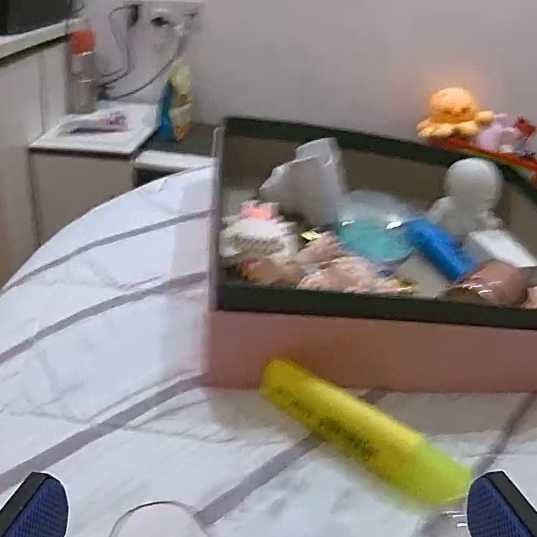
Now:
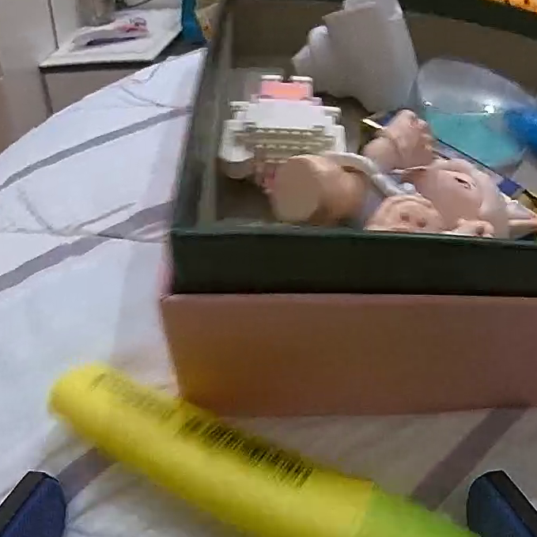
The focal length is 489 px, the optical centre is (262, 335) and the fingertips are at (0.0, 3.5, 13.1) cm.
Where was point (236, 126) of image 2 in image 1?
[228, 235]
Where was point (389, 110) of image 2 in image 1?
[321, 225]
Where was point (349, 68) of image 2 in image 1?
[297, 197]
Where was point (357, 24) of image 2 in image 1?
[304, 169]
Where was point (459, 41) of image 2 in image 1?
[378, 173]
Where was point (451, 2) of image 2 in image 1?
[375, 142]
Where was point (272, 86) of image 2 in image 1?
[248, 210]
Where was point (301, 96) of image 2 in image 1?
[266, 217]
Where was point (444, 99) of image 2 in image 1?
[359, 218]
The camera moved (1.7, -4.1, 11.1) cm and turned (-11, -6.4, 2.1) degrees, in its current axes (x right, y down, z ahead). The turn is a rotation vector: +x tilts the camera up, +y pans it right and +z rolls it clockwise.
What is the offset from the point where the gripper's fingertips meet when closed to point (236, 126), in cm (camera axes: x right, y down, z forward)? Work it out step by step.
In image 1: (228, 235)
Lens distortion: noticeable, but triangulation still works here
With the camera's turn undone = (228, 235) rotated by (11, 6.4, -2.1) degrees = (277, 133)
Parallax in x = 277 - 236 = 41 px
Pixels from centre = 277 - 262 = 15 px
Depth = (focal length × move right - pixels from centre × move ahead) / parallax = (489 × 1.7 - 15 × 11.1) / 41 = (831.3 - 166.5) / 41 = 664.8 / 41 = 16.2 cm
Right of the camera ≈ -0.9 cm
Down from the camera ≈ -7.4 cm
From the fingertips = (right, down, depth) - fingertips = (-0.9, -7.4, 16.2) - (0.0, 3.5, 13.1) = (-0.9, -10.9, 3.1) cm
Between the fingers? no
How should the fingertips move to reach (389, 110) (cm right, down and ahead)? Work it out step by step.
In image 1: (321, 225)
Lens distortion: too large to triangulate
Estimated depth ≈ 19.8 cm
Right of the camera ≈ 5.7 cm
Down from the camera ≈ -10.1 cm
From the fingertips = (right, down, depth) - fingertips = (5.7, -10.1, 19.8) - (0.0, 3.5, 13.1) = (5.7, -13.6, 6.7) cm
Between the fingers? no
